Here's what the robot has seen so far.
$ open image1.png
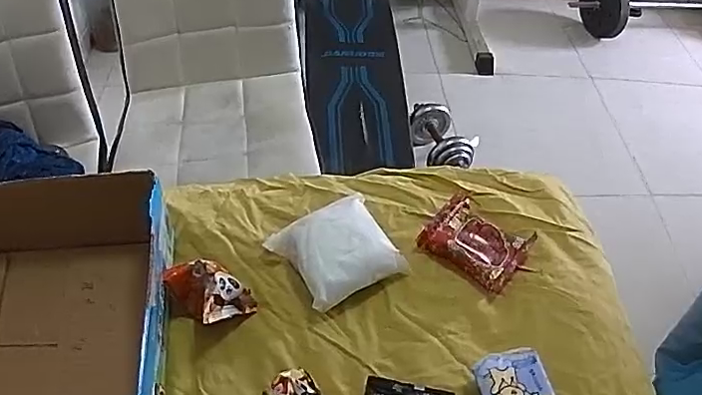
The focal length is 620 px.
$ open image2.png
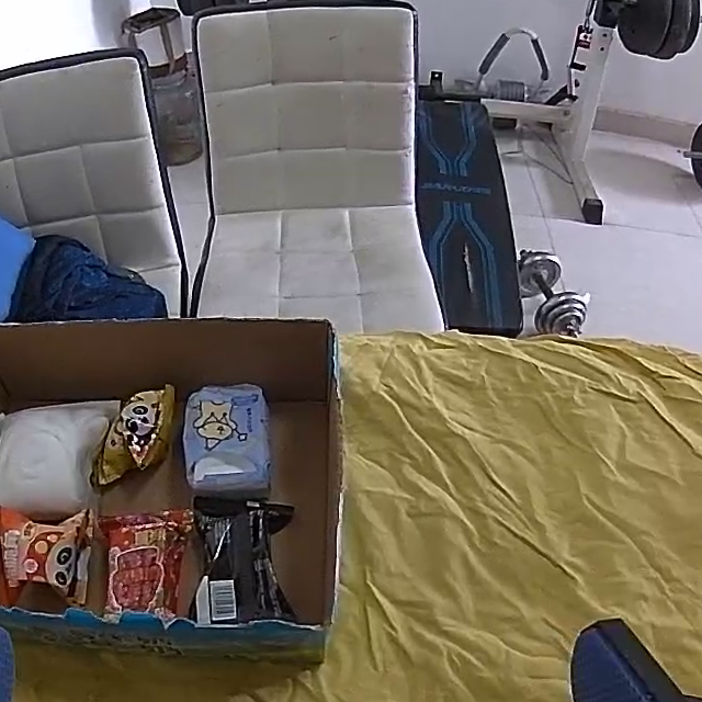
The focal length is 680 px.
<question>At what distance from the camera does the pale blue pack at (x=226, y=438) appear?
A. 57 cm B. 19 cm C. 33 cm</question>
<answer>A. 57 cm</answer>
